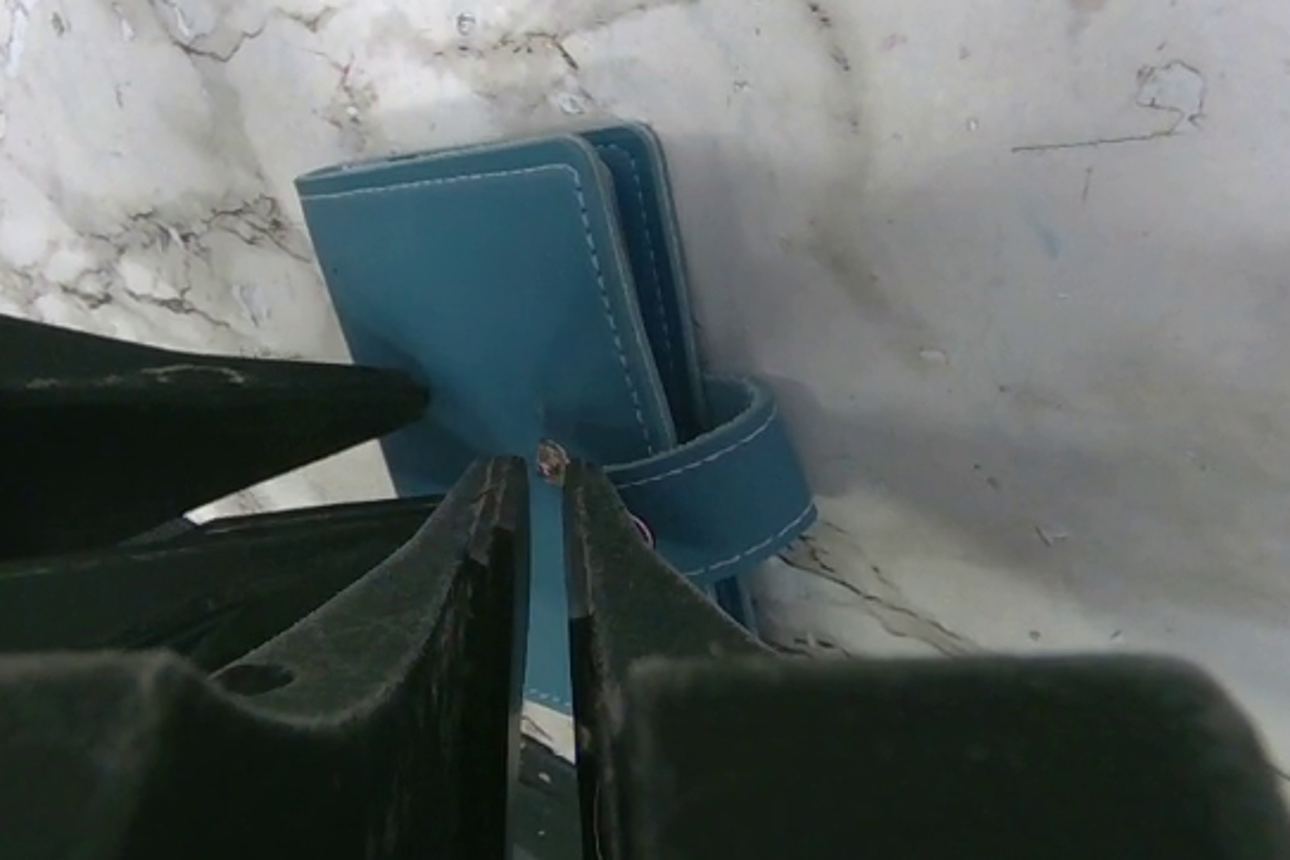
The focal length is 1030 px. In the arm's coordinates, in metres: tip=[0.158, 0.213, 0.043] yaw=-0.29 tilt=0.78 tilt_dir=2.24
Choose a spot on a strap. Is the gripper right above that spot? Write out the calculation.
Strap: pixel (718, 495)
Spot straight below the gripper: (612, 434)
Offset right in the picture ≈ 0.020 m
Offset up in the picture ≈ -0.002 m
Picture right, in the arm's axes = (cos(yaw), sin(yaw)) = (cos(-0.29), sin(-0.29)) = (0.958, -0.286)
Picture up, in the arm's axes = (-sin(yaw), cos(yaw)) = (0.286, 0.958)
Move = offset right * picture right + offset up * picture up = 0.020 * (0.958, -0.286) + (-0.002) * (0.286, 0.958) = (0.019, -0.008) m
Target = tip + move = (0.158, 0.213) + (0.019, -0.008) = (0.177, 0.205) m
Distance to move = sqrt(0.019^2 + (-0.008)^2) = 0.021 m
Lined up (within 0.02 m)? 0.021 >= 0.02, so no
